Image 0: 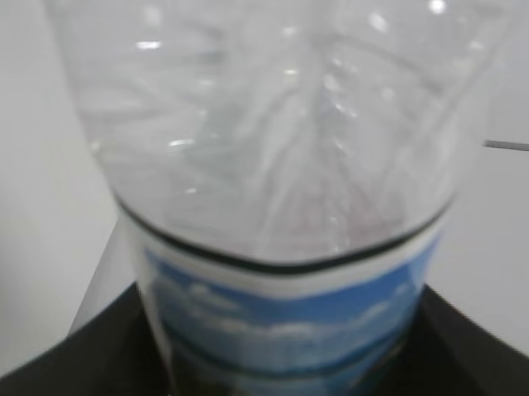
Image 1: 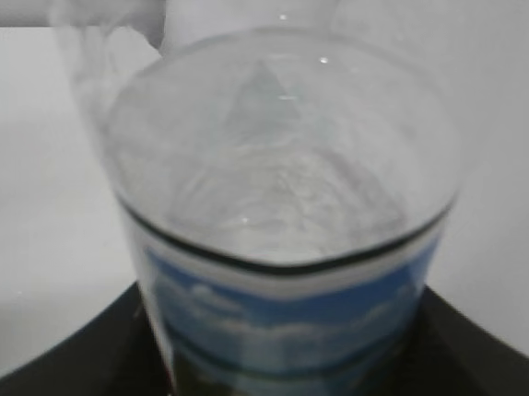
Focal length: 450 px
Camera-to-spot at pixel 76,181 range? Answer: 41.6 centimeters
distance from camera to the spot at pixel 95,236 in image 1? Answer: 36.8 centimeters
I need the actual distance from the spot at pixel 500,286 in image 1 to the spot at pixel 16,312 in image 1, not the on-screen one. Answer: 31.7 centimeters
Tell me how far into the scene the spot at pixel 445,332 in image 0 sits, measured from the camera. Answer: 7.9 centimeters
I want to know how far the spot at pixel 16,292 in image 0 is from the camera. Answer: 29.4 centimeters
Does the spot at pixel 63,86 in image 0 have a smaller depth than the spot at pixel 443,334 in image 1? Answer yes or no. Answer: no
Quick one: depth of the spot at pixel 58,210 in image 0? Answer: 32.2 centimeters
